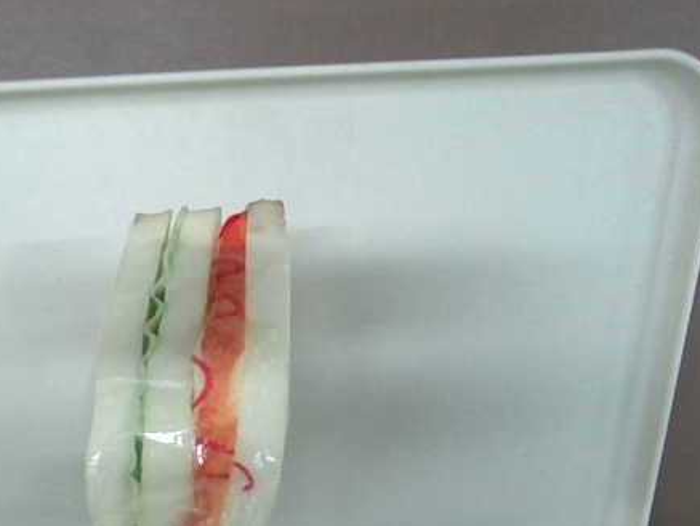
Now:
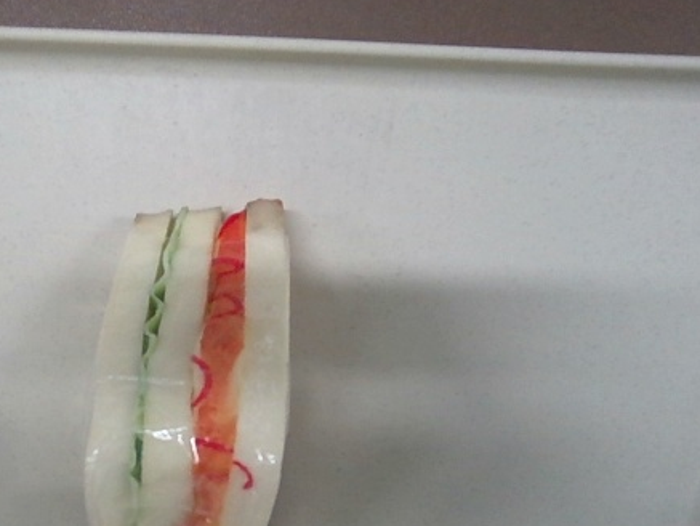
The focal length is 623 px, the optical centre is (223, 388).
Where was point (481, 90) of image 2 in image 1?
[418, 92]
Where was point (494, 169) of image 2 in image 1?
[435, 152]
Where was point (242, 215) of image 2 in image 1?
[243, 216]
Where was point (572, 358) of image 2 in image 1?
[512, 294]
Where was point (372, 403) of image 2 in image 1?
[360, 349]
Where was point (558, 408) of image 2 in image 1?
[506, 335]
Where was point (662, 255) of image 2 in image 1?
[571, 206]
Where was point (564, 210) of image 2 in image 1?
[493, 179]
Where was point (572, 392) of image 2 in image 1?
[515, 321]
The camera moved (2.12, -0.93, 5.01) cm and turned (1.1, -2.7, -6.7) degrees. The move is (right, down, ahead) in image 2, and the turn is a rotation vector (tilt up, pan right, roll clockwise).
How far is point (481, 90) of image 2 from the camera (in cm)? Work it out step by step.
In image 1: (418, 92)
Lens distortion: small
Without the rotation = (418, 92) rotated by (-1.1, 2.7, 6.7) degrees = (482, 128)
Parallax in y = 128 − 90 = 38 px
Pixels from centre = 128 − 388 = -260 px
Depth = (focal length × move down − pixels from centre × move ahead) ÷ parallax = (623 × (-0.93) − (-260) × 5.01) ÷ 38 = (-579.39 − (-1302.6)) ÷ 38 = 723.21 ÷ 38 = 19.0 cm
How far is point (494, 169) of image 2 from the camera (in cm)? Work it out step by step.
In image 1: (435, 152)
Lens distortion: small
Without the rotation = (435, 152) rotated by (-1.1, 2.7, 6.7) degrees = (493, 190)
Parallax in y = 190 − 169 = 21 px
Pixels from centre = 190 − 388 = -198 px
Depth = (focal length × move down − pixels from centre × move ahead) ÷ parallax = (623 × (-0.93) − (-198) × 5.01) ÷ 21 = (-579.39 − (-991.98)) ÷ 21 = 412.59 ÷ 21 = 19.6 cm
